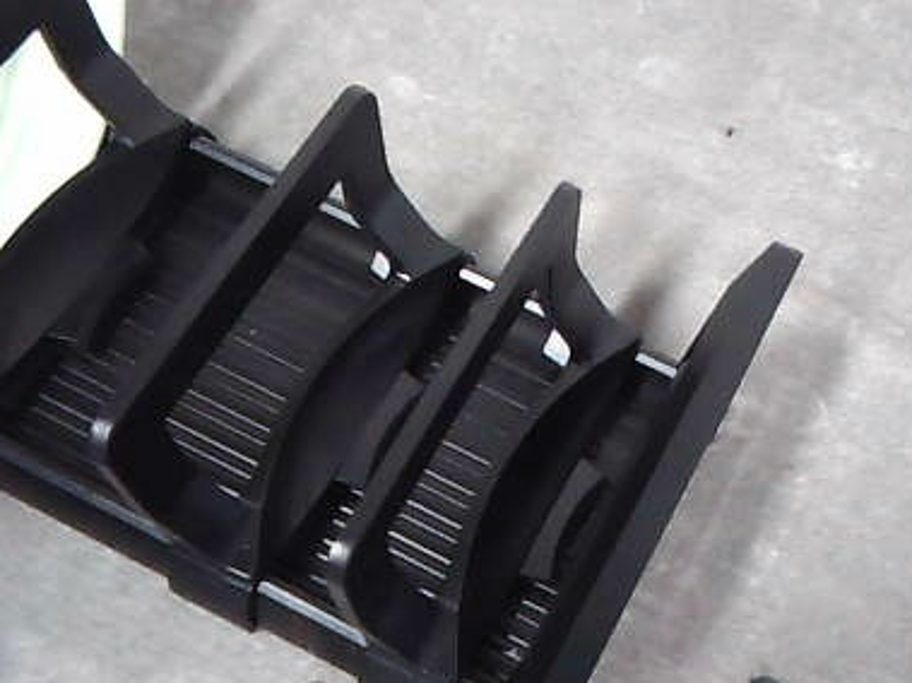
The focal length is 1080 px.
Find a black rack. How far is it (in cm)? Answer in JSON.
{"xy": [393, 455], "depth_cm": 21.3}
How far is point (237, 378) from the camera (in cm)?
29.8
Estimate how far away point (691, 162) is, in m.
0.345
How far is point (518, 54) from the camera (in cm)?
35.8
